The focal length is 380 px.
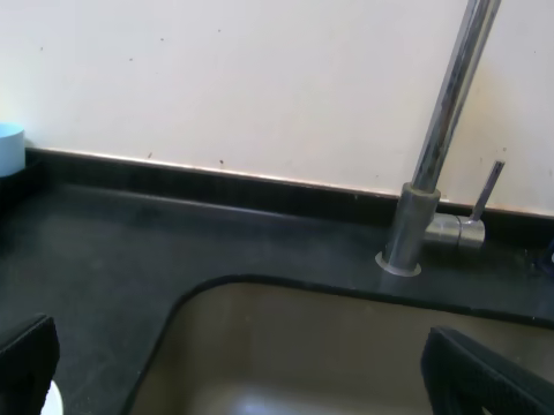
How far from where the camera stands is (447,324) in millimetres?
372

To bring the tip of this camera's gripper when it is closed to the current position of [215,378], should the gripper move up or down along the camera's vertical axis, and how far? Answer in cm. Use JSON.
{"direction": "down", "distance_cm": 9.7}

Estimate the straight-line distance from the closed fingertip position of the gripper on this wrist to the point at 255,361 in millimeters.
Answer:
219

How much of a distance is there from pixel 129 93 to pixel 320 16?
0.247 metres

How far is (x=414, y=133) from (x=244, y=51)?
22.4cm

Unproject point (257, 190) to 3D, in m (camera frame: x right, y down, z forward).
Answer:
(-0.026, -0.022, 0.499)

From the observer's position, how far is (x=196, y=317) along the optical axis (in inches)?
12.85

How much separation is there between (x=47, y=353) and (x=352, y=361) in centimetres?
27.0

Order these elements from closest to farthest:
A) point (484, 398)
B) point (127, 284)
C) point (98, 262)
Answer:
point (484, 398) → point (127, 284) → point (98, 262)

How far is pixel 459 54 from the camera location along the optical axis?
1.080 feet

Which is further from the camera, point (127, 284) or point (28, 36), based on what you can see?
point (28, 36)

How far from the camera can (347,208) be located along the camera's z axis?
1.641 ft

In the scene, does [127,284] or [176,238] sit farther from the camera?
[176,238]

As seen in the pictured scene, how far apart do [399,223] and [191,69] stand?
297mm

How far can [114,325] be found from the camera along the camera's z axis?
304mm

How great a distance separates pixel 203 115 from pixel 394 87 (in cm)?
22.9

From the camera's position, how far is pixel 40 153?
49.5 centimetres

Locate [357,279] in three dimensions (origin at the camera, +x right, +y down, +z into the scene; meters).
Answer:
(0.083, 0.076, 0.403)

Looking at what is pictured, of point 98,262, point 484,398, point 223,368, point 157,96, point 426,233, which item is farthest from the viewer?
point 157,96

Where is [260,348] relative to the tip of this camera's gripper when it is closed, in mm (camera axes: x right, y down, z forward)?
(-6, 85, 211)

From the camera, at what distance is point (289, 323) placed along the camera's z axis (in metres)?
0.339

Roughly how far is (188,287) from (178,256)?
5.3 centimetres

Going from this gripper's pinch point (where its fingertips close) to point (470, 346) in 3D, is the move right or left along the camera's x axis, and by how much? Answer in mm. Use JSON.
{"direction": "right", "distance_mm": 50}

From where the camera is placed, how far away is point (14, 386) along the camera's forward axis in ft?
0.252

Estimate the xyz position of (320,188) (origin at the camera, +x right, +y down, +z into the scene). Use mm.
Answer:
(55, -24, 495)

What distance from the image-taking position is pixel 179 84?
0.457 m

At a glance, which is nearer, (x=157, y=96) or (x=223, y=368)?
(x=223, y=368)
